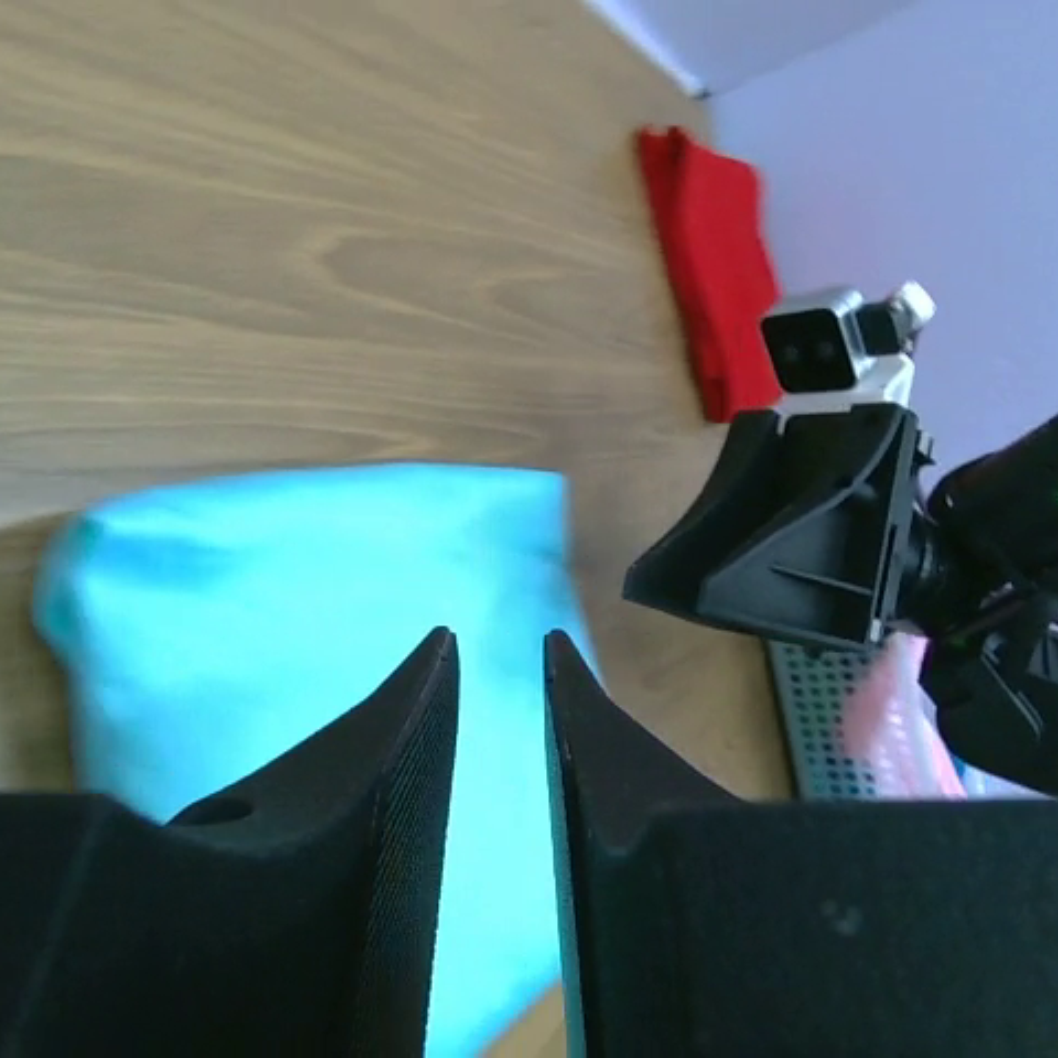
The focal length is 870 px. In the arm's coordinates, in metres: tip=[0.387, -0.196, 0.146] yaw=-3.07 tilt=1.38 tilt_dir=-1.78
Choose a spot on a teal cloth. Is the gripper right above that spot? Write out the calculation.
Teal cloth: pixel (221, 616)
Spot straight below the gripper: (138, 707)
Offset right in the picture: about 0.021 m
Offset up in the picture: about 0.028 m
Picture right, in the arm's axes = (cos(yaw), sin(yaw)) = (cos(-3.07), sin(-3.07)) = (-0.997, -0.072)
Picture up, in the arm's axes = (-sin(yaw), cos(yaw)) = (0.072, -0.997)
Move = offset right * picture right + offset up * picture up = 0.021 * (-0.997, -0.072) + 0.028 * (0.072, -0.997) = (-0.019, -0.029) m
New position = tip + move = (0.387, -0.196) + (-0.019, -0.029) = (0.368, -0.225) m
Distance to move = sqrt((-0.019)^2 + (-0.029)^2) = 0.035 m
Lined up (within 0.02 m)? 0.035 >= 0.02, so no
